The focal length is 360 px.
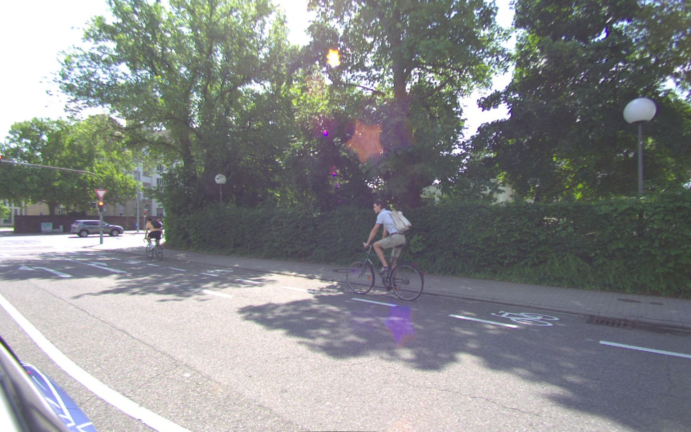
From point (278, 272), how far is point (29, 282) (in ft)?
20.9

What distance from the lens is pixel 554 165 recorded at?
1060cm

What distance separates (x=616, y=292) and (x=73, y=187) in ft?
190

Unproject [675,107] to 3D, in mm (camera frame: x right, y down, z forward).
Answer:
(8356, -2589, 8952)

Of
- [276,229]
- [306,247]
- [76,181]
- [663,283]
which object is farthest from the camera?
[76,181]

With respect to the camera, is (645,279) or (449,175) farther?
(449,175)

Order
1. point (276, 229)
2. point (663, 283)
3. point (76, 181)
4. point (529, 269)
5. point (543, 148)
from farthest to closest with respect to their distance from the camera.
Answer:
point (76, 181) > point (276, 229) > point (543, 148) > point (529, 269) > point (663, 283)

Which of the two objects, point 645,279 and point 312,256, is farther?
point 312,256

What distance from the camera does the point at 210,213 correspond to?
17067 millimetres

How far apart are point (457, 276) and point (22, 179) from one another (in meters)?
57.4

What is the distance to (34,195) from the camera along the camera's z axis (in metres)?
44.6

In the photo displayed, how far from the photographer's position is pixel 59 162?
5391cm

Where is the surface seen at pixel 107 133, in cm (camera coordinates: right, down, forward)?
(-1406, -480, 2169)

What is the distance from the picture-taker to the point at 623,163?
12790 mm

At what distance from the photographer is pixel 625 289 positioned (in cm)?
726

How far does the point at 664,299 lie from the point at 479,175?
17.6 feet

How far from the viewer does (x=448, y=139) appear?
10.8 meters

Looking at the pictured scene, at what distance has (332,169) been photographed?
1269 cm

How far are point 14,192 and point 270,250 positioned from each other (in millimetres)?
49666

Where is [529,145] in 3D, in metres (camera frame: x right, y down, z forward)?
(6.02, -2.13, 11.37)

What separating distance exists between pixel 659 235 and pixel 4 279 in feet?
50.8

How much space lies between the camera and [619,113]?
9601 millimetres

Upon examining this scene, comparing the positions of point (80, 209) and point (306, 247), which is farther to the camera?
point (80, 209)
